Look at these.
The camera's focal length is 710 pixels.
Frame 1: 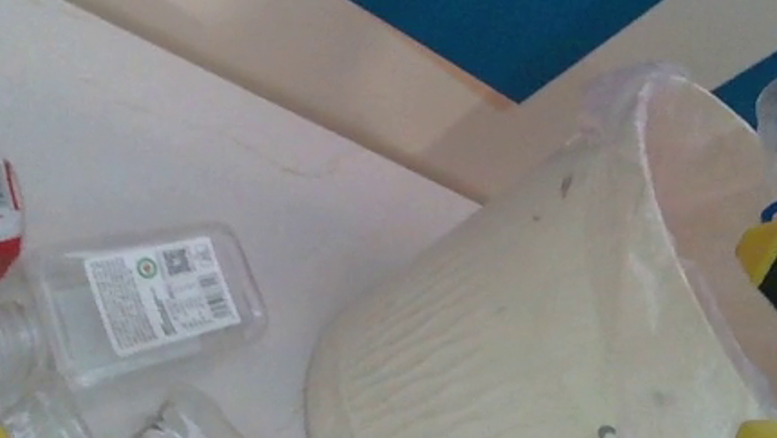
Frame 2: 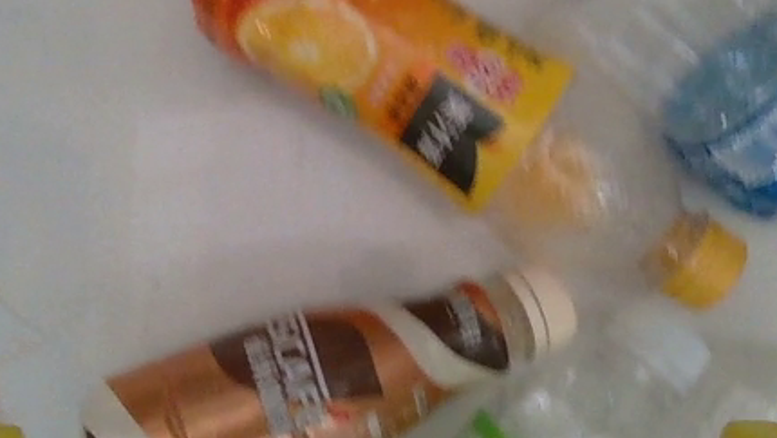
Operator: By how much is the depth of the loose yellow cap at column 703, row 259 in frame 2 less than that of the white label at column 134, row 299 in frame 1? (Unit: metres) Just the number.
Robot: 0.176
